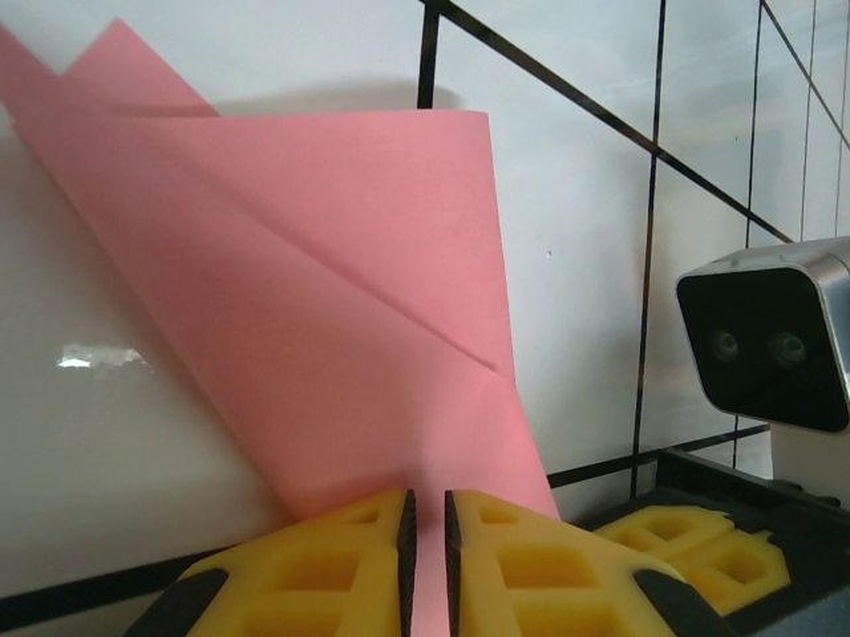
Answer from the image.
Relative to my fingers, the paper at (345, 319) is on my left.
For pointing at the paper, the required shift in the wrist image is up.
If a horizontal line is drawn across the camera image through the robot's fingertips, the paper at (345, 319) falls above it.
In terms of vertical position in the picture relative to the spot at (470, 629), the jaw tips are further up.
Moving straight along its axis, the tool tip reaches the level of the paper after 1.0 centimeters.
